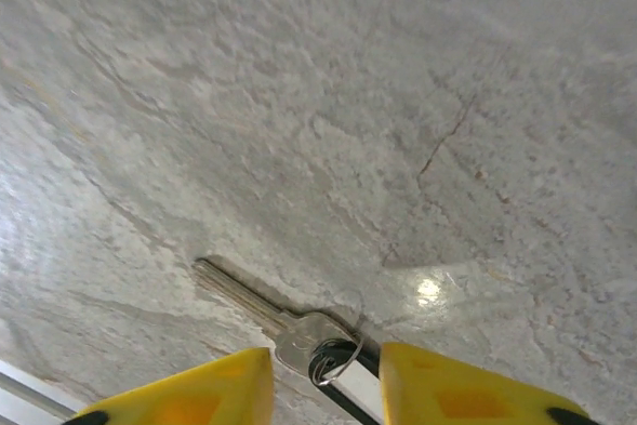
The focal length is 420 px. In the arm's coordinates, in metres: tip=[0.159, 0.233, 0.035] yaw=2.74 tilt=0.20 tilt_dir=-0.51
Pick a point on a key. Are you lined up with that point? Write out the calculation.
Key: at (295, 334)
Going straight down, the gripper lands at: (343, 301)
Gap right in the picture ≈ -0.014 m
Gap up in the picture ≈ -0.013 m
Picture right, in the arm's axes = (cos(yaw), sin(yaw)) = (cos(2.74), sin(2.74)) = (-0.920, 0.391)
Picture up, in the arm's axes = (-sin(yaw), cos(yaw)) = (-0.391, -0.920)
Move = gap right · picture right + gap up · picture up = -0.014 · (-0.920, 0.391) + (-0.013) · (-0.391, -0.920) = (0.018, 0.006) m
New position = tip + move = (0.159, 0.233) + (0.018, 0.006) = (0.177, 0.239) m
Length of the move = √(0.018² + 0.006²) = 0.019 m
Lined up (within 0.02 m)? 0.019 < 0.02, so yes
